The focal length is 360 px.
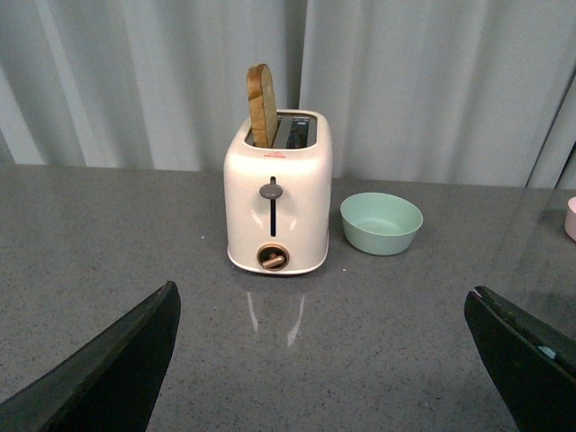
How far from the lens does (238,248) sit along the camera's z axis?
17.57 inches

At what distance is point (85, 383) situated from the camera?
0.207 feet

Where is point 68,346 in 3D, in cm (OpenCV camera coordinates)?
(-22.8, 13.1, 37.1)

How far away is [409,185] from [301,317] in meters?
0.430

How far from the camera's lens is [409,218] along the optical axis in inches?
21.49

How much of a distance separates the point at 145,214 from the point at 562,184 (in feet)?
2.649

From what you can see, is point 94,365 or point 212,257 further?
point 212,257

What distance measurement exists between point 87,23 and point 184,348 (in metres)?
0.579

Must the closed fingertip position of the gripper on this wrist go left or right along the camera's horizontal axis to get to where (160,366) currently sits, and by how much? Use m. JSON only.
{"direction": "left", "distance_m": 0.041}

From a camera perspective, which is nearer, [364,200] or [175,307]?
[175,307]

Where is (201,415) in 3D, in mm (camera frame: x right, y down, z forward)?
(-76, 170, 313)

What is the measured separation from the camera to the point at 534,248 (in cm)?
54.1

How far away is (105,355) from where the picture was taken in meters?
0.070

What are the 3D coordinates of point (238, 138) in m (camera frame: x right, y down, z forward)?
(-0.060, -0.102, 0.440)

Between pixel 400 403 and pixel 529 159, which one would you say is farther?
pixel 529 159

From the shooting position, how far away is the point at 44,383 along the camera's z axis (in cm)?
6.3

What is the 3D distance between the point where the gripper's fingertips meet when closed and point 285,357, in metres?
0.290

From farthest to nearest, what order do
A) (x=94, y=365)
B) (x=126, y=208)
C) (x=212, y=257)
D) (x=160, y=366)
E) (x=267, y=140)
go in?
(x=126, y=208)
(x=212, y=257)
(x=267, y=140)
(x=160, y=366)
(x=94, y=365)

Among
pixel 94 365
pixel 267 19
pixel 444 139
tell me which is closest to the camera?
pixel 94 365

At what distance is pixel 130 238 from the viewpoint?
0.542m

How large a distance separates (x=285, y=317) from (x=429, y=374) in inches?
6.31

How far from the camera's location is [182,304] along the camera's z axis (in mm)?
426

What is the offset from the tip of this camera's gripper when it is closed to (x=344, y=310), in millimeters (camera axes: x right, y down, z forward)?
(58, 84, 322)

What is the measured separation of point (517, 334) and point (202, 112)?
0.693 meters

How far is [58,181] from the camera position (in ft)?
2.328

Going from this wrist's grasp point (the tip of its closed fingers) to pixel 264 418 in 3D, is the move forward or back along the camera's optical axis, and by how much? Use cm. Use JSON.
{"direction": "forward", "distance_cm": 21.0}

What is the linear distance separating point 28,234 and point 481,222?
0.730m
